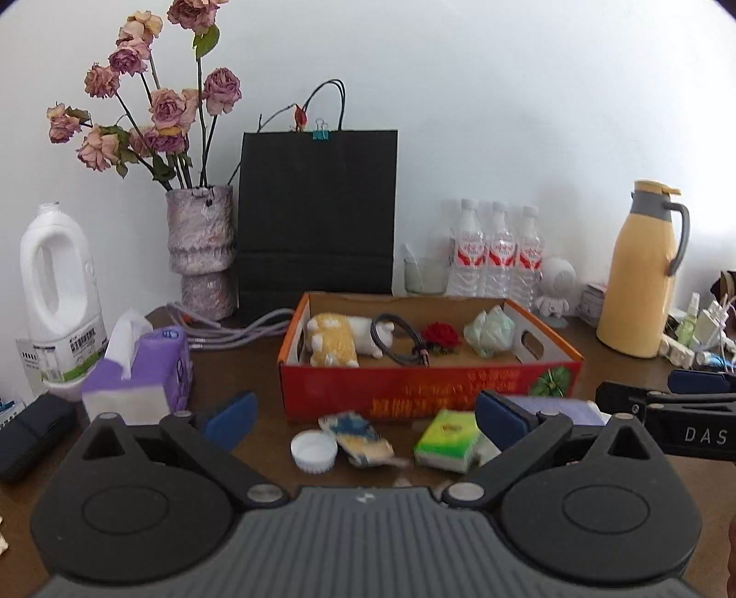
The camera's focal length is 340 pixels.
> Compare the depth of the spot at [526, 199] and the spot at [142, 379]; which is closer to the camera?
the spot at [142, 379]
> Looking at this photo, what's the depth of the spot at [503, 116]?
about 55.6 centimeters
> Judge whether the spot at [592, 204] lies more than 100 centimeters away from the camera. Return a boolean.
false
> What's the camera's distance to the spot at [560, 70]?
about 51.2 centimeters
> What is the distance between the camera and the spot at [234, 162]?
about 57.9 centimeters
> Quick check: how far is the spot at [560, 70] from the spot at [500, 104]?
about 19.0 centimeters
> i need the depth for the spot at [500, 104]
about 54.8 centimeters
